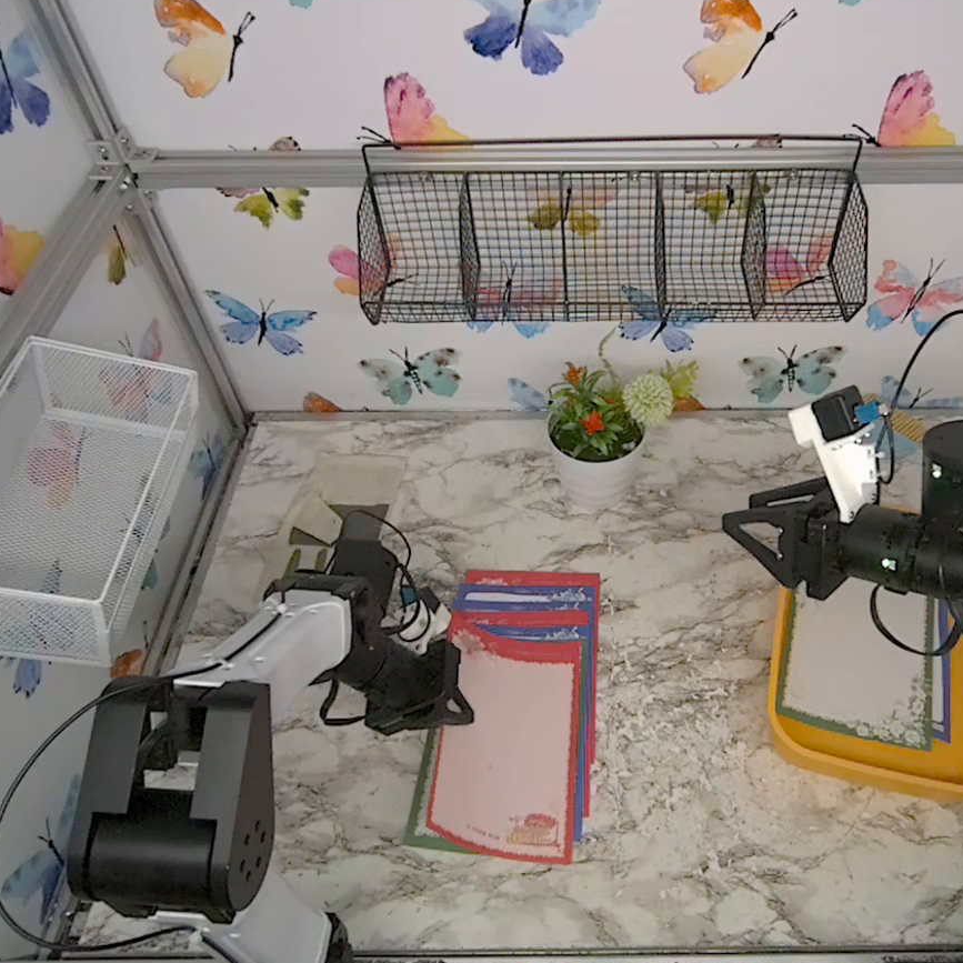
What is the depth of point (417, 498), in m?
1.14
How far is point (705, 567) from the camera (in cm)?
106.2
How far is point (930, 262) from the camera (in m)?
1.09
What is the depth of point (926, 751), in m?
0.90
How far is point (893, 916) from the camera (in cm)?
81.2
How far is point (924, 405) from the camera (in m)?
1.27
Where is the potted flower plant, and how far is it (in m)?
(598, 422), 1.012 m
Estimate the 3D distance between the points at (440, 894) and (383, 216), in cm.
74.4
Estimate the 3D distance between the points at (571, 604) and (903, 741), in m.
0.41
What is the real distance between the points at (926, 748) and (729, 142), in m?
0.71
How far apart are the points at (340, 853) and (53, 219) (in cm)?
72.0
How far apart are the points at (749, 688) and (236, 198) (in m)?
0.84
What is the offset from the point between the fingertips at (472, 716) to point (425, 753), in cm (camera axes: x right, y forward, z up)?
-5.1, 0.7, -4.1
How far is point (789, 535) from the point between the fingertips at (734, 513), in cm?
8.2
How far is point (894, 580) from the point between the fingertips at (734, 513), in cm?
14.4
